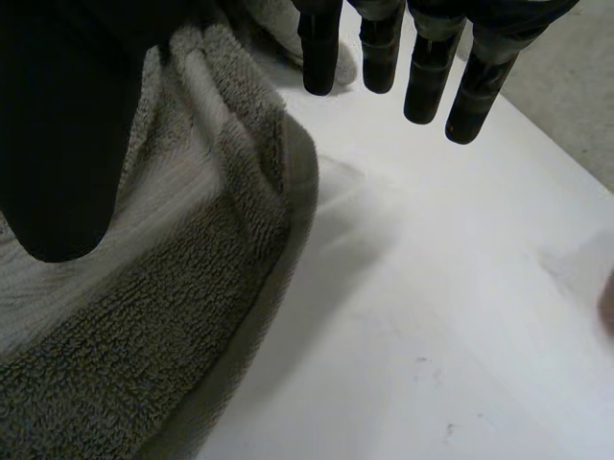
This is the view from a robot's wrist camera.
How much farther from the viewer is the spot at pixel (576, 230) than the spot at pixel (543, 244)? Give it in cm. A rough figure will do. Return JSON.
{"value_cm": 6}
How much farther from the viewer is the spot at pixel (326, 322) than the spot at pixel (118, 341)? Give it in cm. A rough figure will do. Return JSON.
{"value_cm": 5}
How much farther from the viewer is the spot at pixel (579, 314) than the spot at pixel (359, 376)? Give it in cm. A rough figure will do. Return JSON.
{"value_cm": 13}
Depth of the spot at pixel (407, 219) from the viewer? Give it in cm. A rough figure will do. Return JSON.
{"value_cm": 27}
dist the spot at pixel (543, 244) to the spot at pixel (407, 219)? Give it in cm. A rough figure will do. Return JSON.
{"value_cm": 17}
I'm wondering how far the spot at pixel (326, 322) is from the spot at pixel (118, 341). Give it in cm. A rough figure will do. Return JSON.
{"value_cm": 9}
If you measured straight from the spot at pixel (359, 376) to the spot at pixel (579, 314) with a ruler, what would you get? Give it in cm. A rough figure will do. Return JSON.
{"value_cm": 24}
